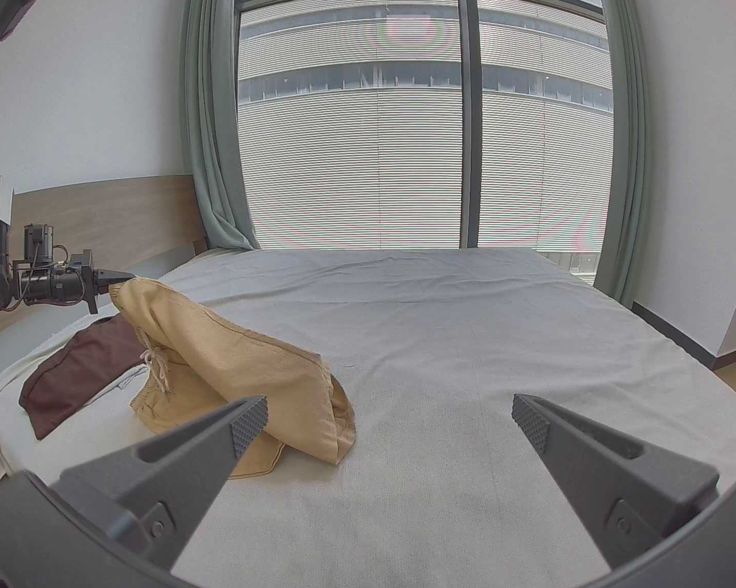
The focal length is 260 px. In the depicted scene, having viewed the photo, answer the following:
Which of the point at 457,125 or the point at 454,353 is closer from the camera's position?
the point at 454,353

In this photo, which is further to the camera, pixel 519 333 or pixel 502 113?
pixel 502 113

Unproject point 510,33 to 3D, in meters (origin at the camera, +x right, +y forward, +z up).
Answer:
(0.786, 0.931, 1.455)

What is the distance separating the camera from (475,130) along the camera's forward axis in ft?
3.815

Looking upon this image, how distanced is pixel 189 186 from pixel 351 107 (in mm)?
1046

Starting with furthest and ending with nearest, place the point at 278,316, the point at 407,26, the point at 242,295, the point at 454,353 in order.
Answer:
the point at 407,26 > the point at 242,295 > the point at 278,316 > the point at 454,353

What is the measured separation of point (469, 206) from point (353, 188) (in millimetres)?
658

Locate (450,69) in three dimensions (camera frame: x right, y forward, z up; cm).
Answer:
(44.9, 112.6, 125.8)

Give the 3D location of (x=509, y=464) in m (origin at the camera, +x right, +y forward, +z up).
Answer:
(0.189, 0.306, -0.242)

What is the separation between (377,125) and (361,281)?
926mm

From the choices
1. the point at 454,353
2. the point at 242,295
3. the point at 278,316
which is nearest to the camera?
the point at 454,353

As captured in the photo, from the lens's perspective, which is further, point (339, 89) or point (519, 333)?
point (339, 89)

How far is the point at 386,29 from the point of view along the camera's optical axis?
3.461ft

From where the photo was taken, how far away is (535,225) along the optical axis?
133.2 centimetres

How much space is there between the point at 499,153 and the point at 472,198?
0.300 m

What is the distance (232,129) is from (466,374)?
1.589 metres

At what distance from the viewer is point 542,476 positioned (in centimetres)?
27.4

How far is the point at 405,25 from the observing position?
3.407 ft

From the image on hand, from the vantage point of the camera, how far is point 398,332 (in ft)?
2.143

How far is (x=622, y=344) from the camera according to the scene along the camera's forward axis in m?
0.486

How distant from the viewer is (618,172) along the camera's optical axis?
102.7 centimetres

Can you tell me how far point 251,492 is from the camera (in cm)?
30.3

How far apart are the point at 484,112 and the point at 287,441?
1.590 metres
